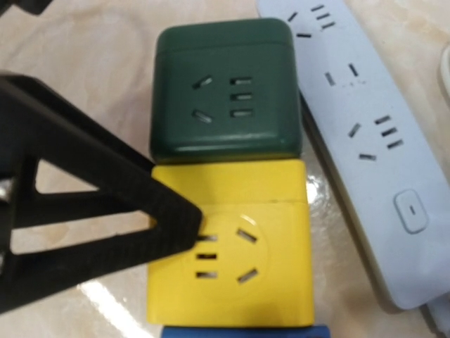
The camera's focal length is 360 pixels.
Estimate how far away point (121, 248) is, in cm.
10.7
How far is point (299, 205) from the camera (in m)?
0.122
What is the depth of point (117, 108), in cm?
22.1
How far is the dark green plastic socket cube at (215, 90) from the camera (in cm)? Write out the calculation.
Actual span ≈ 5.3 cm
Endpoints: (153, 94), (297, 87)
Apparent span = √((297 − 153)² + (94 − 87)²) = 144 px
Distance = focal length × actual span ÷ apparent span = 360 × 5.3 ÷ 144 = 13.2 cm
